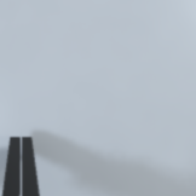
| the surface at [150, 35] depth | 13.4 cm |
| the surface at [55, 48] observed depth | 12.9 cm |
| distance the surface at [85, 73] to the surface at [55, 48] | 2.4 cm |
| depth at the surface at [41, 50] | 12.9 cm |
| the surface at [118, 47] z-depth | 13.2 cm |
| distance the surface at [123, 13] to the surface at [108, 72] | 4.1 cm |
